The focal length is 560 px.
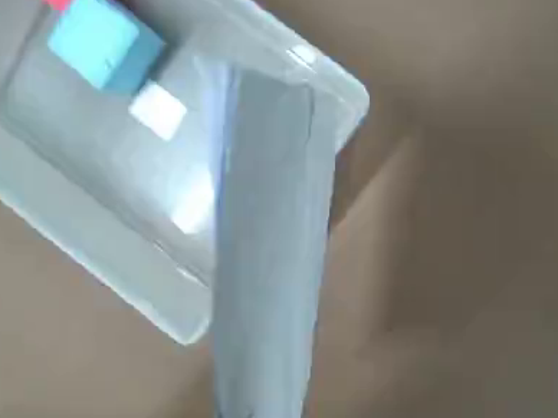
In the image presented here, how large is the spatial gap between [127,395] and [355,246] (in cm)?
28.9

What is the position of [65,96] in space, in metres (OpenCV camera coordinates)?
(-0.203, -0.105, 0.543)

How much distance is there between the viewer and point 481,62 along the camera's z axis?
46.5 cm

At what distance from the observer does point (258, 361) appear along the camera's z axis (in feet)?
0.59

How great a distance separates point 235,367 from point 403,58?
1.238 ft

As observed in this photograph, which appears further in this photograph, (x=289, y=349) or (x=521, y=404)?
(x=521, y=404)

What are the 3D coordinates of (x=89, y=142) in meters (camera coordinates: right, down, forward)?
(-0.181, -0.062, 0.543)

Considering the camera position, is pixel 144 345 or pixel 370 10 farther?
pixel 144 345

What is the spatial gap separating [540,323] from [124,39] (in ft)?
1.40

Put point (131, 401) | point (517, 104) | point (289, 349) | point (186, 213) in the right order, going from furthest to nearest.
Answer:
point (131, 401) → point (186, 213) → point (517, 104) → point (289, 349)

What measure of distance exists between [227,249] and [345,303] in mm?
368

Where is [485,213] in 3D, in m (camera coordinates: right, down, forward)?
(0.176, 0.004, 0.477)

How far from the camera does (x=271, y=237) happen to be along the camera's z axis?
19.2cm

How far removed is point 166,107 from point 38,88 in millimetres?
132

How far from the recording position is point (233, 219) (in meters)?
0.16

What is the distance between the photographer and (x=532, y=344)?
1.576ft

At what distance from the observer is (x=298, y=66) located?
49.2 cm

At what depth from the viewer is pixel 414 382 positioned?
0.51 m

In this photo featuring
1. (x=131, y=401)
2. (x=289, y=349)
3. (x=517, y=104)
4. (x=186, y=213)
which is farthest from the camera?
(x=131, y=401)

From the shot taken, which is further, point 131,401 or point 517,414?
point 131,401

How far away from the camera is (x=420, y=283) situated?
1.622 ft

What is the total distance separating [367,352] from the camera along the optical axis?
20.15 inches

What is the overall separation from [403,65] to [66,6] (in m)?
0.28
